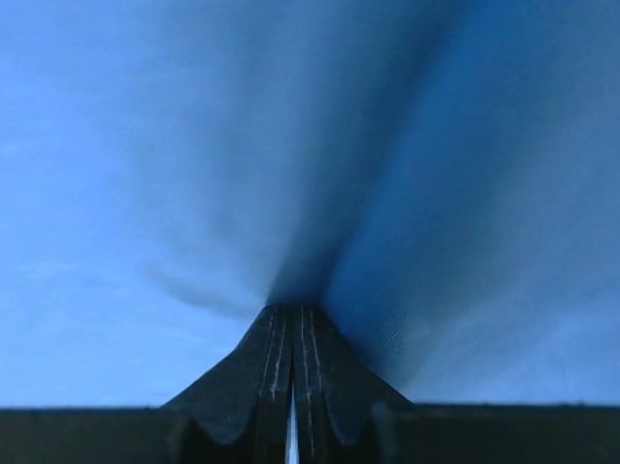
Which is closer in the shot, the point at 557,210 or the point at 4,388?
the point at 557,210

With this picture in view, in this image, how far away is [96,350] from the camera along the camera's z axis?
0.16m

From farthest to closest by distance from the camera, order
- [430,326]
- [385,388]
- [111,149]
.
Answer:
1. [430,326]
2. [111,149]
3. [385,388]

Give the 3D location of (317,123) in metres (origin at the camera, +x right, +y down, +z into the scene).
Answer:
(0.002, -0.022, 0.112)

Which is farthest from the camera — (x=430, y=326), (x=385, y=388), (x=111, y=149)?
(x=430, y=326)

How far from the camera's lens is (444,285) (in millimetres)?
151

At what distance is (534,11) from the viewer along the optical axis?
0.10 meters

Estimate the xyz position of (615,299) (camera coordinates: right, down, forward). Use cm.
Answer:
(9.1, 2.0, 16.1)

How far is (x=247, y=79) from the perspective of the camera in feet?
0.34

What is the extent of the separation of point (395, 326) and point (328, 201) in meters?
0.06

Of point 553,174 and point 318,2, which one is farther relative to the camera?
point 553,174

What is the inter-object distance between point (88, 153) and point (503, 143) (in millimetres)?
89

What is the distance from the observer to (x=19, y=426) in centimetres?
3.2

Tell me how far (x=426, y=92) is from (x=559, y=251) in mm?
64

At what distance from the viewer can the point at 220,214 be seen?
0.13m

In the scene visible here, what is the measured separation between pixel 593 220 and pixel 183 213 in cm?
10.1

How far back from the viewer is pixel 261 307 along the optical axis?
151mm

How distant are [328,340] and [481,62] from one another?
0.206 feet

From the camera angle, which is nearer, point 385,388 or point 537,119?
point 385,388

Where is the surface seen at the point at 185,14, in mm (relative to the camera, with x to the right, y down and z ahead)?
(-22, -38, 95)

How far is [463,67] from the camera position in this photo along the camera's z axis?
105 mm

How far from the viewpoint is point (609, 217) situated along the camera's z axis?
0.444ft

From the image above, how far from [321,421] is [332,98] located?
0.206 feet
